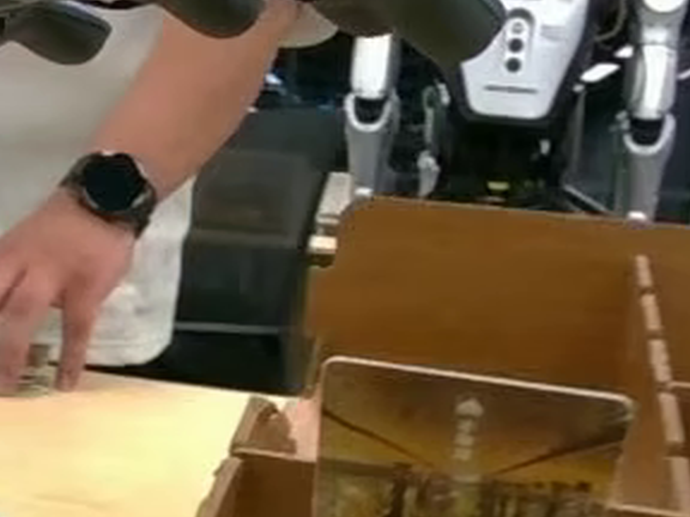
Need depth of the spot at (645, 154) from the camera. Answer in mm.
The camera is 2199 mm from the spot at (645, 154).

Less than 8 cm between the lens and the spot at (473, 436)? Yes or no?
No

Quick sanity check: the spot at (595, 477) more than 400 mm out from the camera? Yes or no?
No

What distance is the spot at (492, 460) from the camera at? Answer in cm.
The depth is 19.6 cm.

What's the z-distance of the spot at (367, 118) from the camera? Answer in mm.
The camera is 2239 mm from the spot at (367, 118).

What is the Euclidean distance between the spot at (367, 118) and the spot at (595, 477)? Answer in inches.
Just about 81.6 in.

